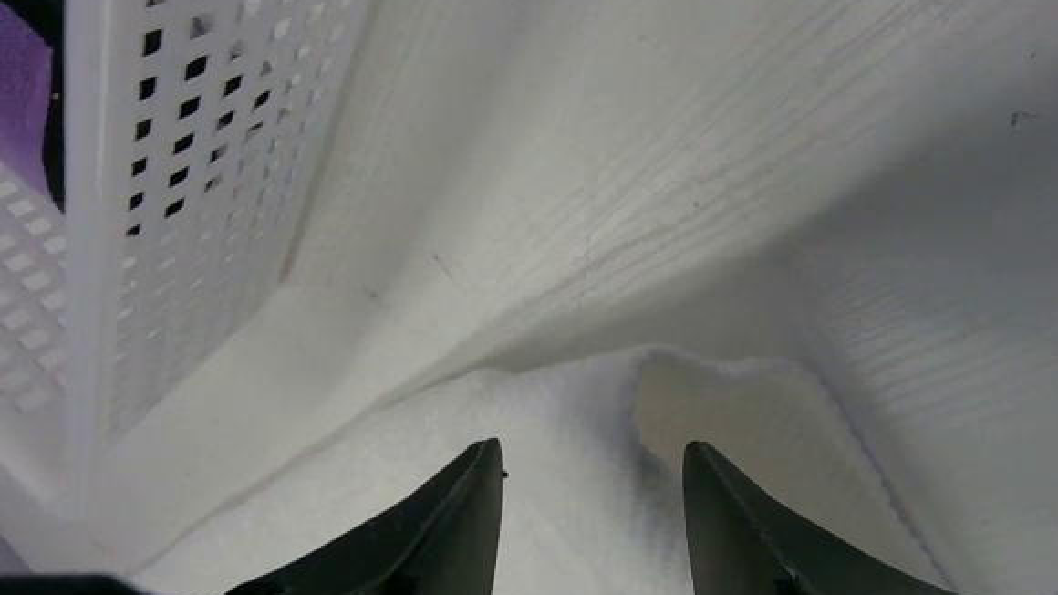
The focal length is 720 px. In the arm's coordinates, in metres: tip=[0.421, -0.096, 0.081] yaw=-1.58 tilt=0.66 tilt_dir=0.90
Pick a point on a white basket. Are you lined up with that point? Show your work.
White basket: at (212, 26)
Going straight down, the gripper lands at: (717, 337)
Gap right in the picture ≈ -0.075 m
Gap up in the picture ≈ 0.080 m
Picture right, in the arm's axes = (cos(yaw), sin(yaw)) = (cos(-1.58), sin(-1.58)) = (-0.009, -1.000)
Picture up, in the arm's axes = (-sin(yaw), cos(yaw)) = (1.000, -0.009)
Move = gap right × picture right + gap up × picture up = -0.075 × (-0.009, -1.000) + 0.080 × (1.000, -0.009) = (0.081, 0.074) m
Goal = tip + move = (0.421, -0.096) + (0.081, 0.074) = (0.502, -0.022) m
Distance to move = √(0.081² + 0.074²) = 0.110 m
Lined up (within 0.02 m)? 0.110 ≥ 0.02, so no
